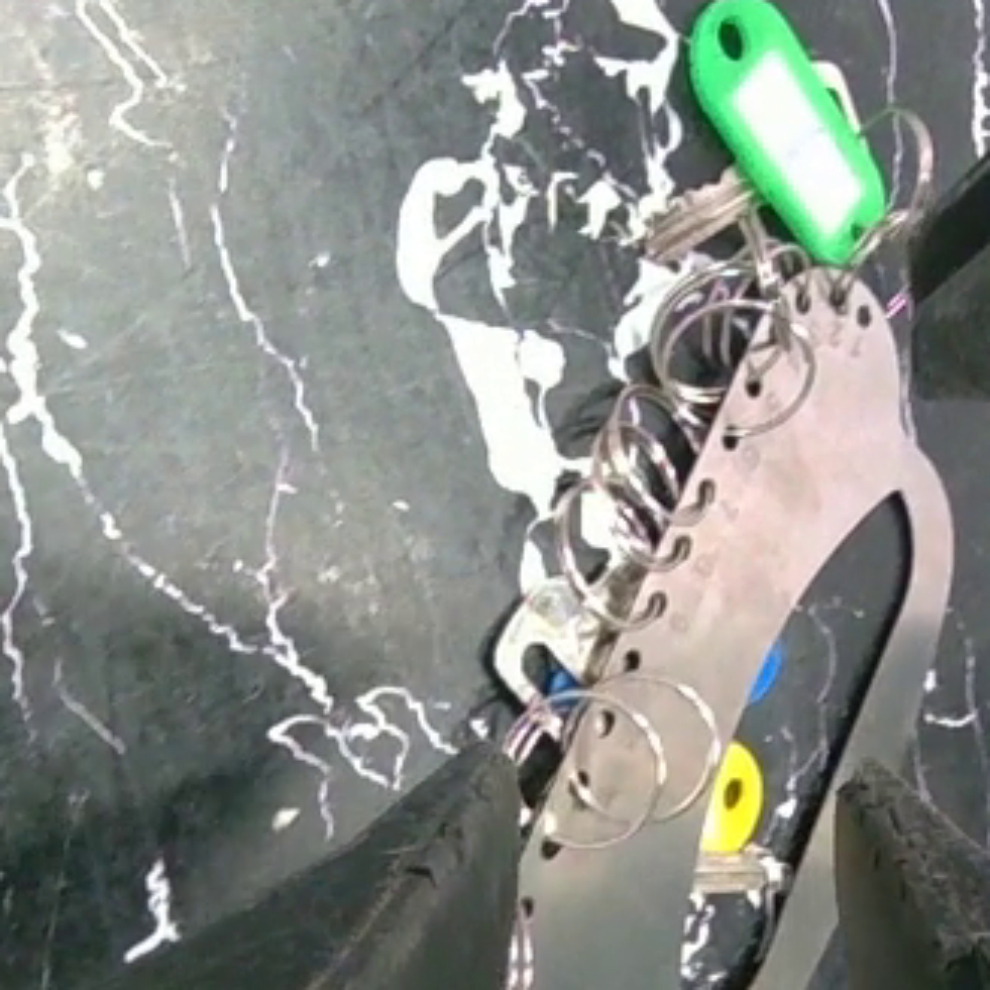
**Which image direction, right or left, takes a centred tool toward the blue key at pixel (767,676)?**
right

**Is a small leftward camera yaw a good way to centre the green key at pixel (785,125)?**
no

